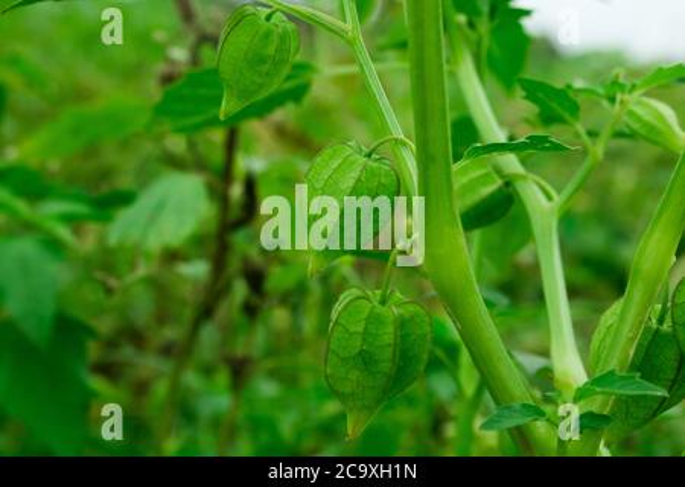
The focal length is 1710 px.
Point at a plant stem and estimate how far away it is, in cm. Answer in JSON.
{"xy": [538, 222], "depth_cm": 41.3}
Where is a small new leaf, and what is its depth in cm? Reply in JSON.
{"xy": [518, 146], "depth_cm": 35.8}
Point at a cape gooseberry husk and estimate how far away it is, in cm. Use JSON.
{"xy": [375, 352], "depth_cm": 36.0}
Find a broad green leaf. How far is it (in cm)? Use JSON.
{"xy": [207, 96], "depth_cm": 47.7}
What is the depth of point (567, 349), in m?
0.39
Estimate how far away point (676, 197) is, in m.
0.36
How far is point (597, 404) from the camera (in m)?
0.37
